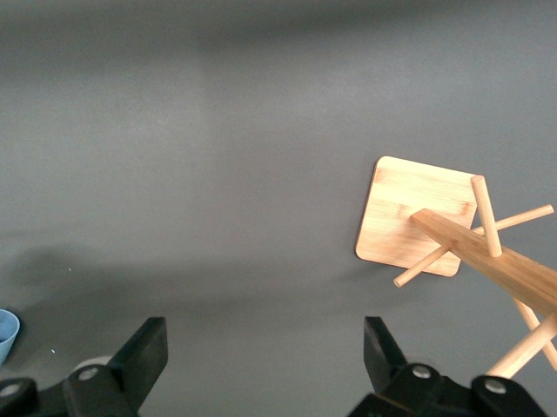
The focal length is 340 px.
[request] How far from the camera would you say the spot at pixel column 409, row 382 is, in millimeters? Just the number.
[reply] 101
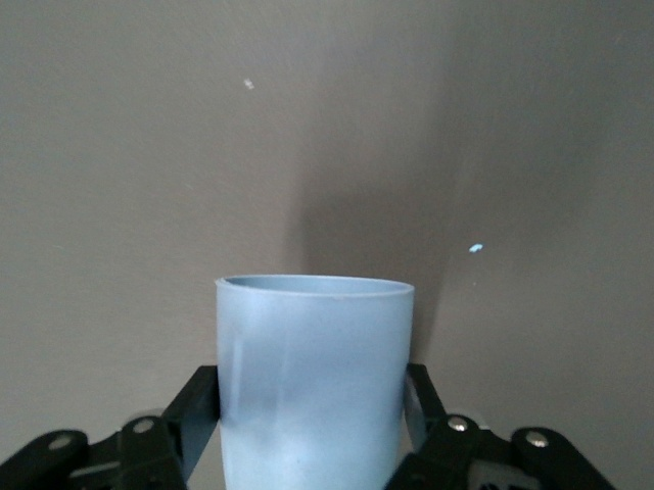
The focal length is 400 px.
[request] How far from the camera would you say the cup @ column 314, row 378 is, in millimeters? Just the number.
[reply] 126
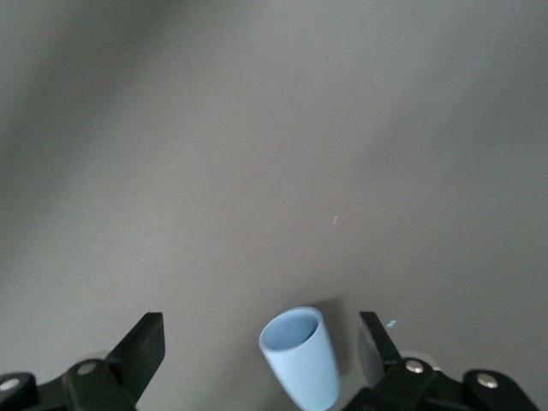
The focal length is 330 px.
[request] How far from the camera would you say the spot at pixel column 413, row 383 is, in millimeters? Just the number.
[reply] 97
